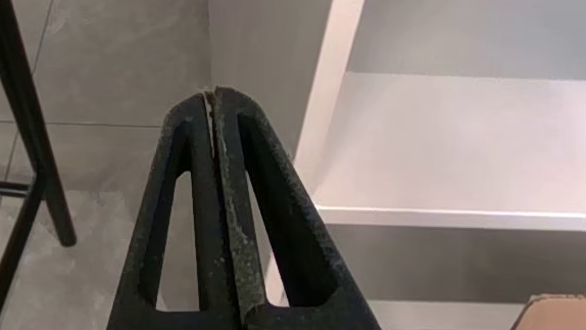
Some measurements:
**Question:** Is the camera closer to point (403, 65) than to point (516, 257)?
(a) Yes
(b) No
**Answer:** (a)

**Question:** For the white shelves @ (545, 142) and point (134, 179), which is farther from the camera?
(a) point (134, 179)
(b) the white shelves @ (545, 142)
**Answer:** (a)

**Question:** How far away does point (143, 106) sit from the point where this was shot?
(a) 125.8 centimeters
(b) 85.2 centimeters
**Answer:** (a)

**Question:** dist point (134, 179) to the white shelves @ (545, 142)?
(a) 319.3 centimeters
(b) 70.1 centimeters
(c) 32.8 centimeters
(d) 149.6 centimeters
**Answer:** (b)

